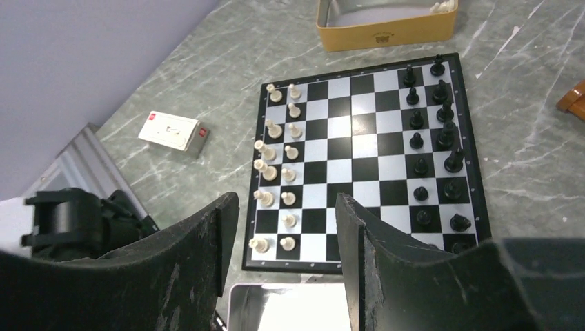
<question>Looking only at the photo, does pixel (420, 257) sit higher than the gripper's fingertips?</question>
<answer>No.</answer>
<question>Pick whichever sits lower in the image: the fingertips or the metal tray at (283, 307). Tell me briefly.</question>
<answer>The metal tray at (283, 307) is lower in the image.</answer>
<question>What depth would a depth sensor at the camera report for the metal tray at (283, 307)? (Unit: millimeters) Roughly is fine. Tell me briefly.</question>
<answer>The depth is 354 mm.</answer>
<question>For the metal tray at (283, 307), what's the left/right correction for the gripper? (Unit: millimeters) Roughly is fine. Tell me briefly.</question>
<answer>12 mm to the left, approximately.</answer>
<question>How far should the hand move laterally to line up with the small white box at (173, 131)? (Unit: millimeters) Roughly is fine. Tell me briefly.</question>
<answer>For the small white box: 194 mm to the left.</answer>
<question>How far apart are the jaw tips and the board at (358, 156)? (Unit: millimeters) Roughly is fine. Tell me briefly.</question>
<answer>Roughly 247 mm.</answer>
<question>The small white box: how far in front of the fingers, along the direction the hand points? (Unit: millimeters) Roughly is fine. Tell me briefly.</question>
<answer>Close to 265 mm.</answer>
